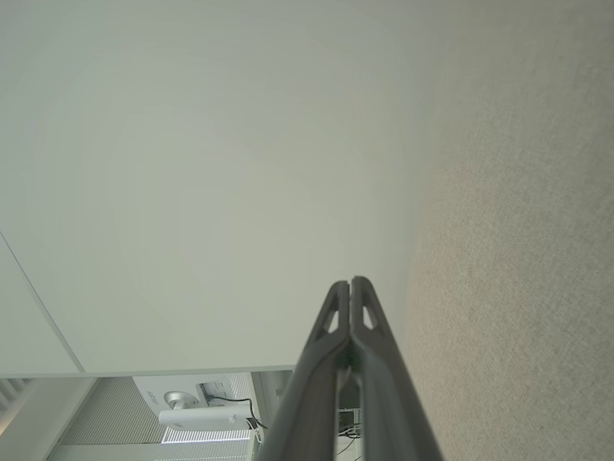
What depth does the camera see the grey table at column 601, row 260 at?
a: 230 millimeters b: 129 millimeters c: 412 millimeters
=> b
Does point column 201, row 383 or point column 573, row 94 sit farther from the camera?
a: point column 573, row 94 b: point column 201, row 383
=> b
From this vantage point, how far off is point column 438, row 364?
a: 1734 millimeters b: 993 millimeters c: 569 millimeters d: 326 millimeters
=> d
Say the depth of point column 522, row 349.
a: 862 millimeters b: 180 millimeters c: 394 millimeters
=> b
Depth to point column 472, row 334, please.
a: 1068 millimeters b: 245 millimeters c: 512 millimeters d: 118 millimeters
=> b
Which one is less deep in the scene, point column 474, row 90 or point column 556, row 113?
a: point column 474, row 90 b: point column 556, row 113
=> b
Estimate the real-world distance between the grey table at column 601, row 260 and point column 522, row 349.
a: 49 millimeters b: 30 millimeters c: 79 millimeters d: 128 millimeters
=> c
